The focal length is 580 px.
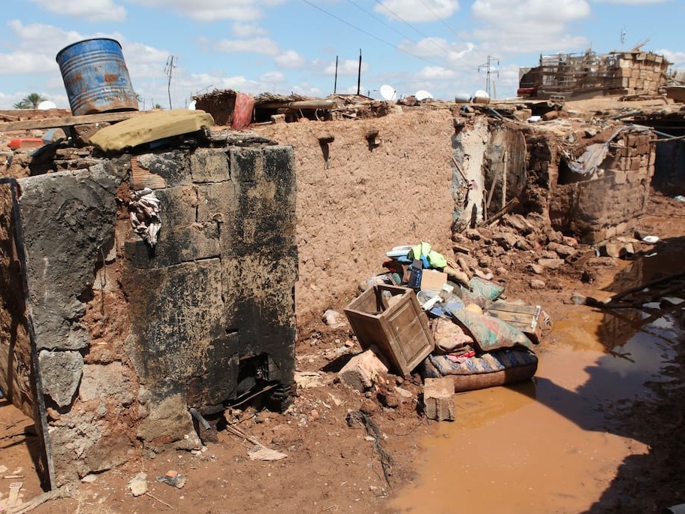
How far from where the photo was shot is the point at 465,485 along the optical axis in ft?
15.2

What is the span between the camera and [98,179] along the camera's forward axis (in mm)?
3789

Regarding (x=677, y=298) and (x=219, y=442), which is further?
(x=677, y=298)

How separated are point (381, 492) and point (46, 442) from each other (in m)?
2.45

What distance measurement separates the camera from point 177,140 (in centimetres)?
426

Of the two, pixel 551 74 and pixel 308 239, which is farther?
pixel 551 74

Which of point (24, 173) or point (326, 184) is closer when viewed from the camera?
point (24, 173)

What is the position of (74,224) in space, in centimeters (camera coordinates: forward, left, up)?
(370, 178, 22)

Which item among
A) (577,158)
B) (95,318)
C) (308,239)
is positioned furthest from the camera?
(577,158)

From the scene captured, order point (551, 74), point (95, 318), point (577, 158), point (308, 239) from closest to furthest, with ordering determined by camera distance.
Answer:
point (95, 318), point (308, 239), point (577, 158), point (551, 74)

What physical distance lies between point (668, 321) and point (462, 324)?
3.68m

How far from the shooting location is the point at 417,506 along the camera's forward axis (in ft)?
14.2

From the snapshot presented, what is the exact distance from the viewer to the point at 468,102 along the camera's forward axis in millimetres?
12788

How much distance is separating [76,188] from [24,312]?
53.5 inches

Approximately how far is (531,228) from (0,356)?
888cm

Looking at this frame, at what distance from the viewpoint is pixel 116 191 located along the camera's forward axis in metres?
3.90

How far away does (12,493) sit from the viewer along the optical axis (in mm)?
4040

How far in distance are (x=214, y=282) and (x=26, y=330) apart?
163 centimetres

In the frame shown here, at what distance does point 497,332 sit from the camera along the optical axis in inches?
246

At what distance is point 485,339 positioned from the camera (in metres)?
6.19

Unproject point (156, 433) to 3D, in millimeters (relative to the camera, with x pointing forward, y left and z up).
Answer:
(4344, 1432, -1364)

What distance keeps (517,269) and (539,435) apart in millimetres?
5077

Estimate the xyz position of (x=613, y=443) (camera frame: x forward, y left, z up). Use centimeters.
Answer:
(525, -236, -164)
